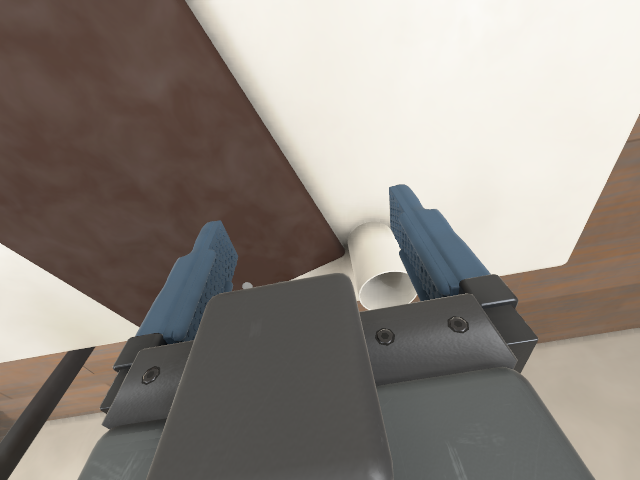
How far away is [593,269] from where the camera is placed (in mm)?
1563

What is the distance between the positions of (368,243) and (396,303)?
0.08 m

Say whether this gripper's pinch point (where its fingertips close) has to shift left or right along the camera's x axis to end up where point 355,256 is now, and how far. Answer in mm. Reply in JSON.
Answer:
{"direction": "right", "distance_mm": 51}

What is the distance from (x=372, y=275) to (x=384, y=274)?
0.281 ft

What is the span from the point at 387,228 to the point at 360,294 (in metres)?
0.10

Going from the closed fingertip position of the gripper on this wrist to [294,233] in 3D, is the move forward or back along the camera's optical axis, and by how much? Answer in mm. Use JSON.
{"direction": "forward", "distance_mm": 189}

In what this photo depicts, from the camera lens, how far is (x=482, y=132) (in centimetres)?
30.3

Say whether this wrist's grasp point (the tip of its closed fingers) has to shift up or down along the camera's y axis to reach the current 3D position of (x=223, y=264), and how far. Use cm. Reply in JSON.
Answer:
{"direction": "down", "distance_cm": 2.3}

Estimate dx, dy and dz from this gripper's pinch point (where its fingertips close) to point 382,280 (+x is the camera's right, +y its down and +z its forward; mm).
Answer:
(90, 64, 203)

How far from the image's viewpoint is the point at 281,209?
0.32 meters

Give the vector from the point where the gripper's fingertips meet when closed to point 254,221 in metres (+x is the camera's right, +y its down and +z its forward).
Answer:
(-0.074, -0.013, 0.174)

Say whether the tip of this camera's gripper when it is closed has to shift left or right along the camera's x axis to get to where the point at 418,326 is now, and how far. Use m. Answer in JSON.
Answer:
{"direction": "right", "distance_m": 0.031}

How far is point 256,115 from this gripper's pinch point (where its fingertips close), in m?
0.17

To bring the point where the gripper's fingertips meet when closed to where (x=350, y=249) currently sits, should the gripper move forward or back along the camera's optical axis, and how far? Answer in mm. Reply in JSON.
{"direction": "forward", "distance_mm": 200}

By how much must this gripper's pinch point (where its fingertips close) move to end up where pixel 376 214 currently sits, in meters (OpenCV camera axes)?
(0.082, -0.024, 0.201)

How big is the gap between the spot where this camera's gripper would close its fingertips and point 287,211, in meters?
0.17

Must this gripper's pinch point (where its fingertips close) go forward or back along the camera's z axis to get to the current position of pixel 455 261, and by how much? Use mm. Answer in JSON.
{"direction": "back", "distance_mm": 64}

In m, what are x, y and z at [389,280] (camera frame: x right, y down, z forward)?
(0.091, 0.053, 0.356)

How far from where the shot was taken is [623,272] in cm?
159.5

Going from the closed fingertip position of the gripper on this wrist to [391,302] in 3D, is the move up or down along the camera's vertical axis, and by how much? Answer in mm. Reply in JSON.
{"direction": "down", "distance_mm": 86}
